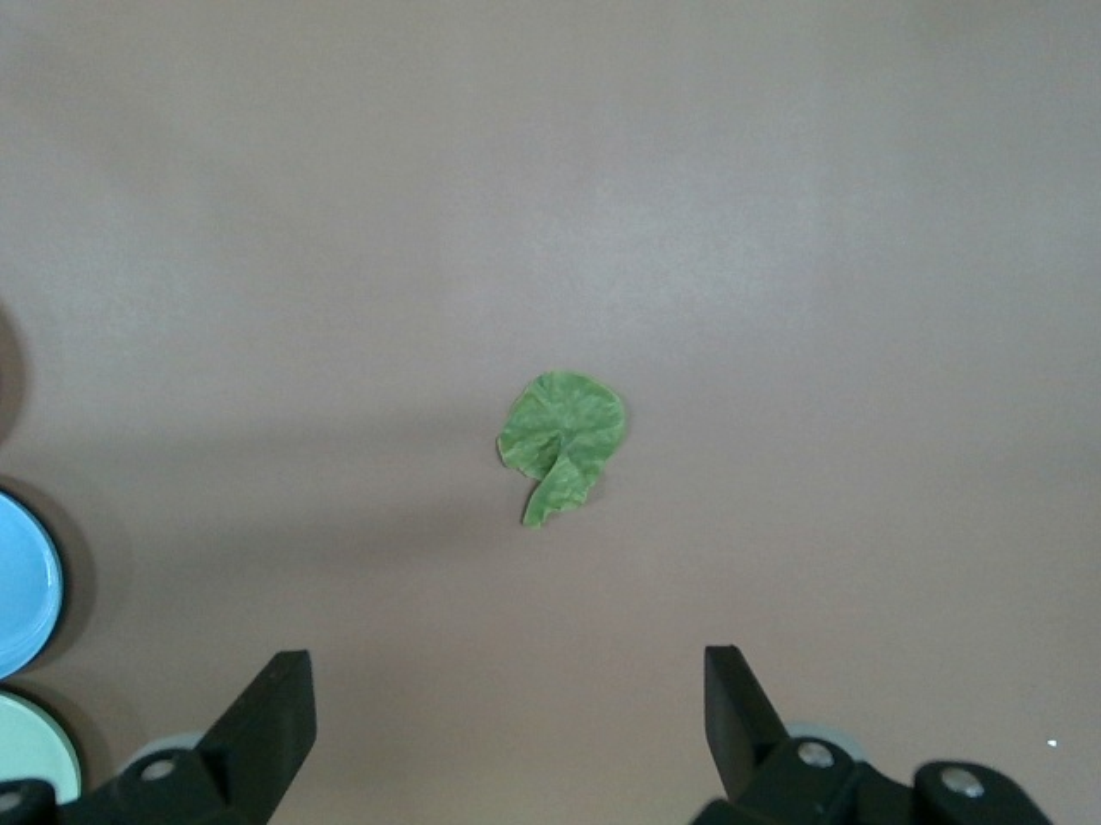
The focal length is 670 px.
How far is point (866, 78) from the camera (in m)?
0.57
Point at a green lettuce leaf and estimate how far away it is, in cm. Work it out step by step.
Location: (568, 421)
Endpoints: (507, 420), (597, 475)
Apparent size = √((597 - 507)² + (475 - 420)²) = 105 px
Physical size ≈ 9.5 cm
Distance from the camera = focal length × physical size / apparent size = 670 × 9.5 / 105 = 60.6 cm
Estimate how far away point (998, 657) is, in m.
0.64
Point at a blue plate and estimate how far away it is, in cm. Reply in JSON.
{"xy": [28, 554], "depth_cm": 60.6}
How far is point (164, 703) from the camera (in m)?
0.64
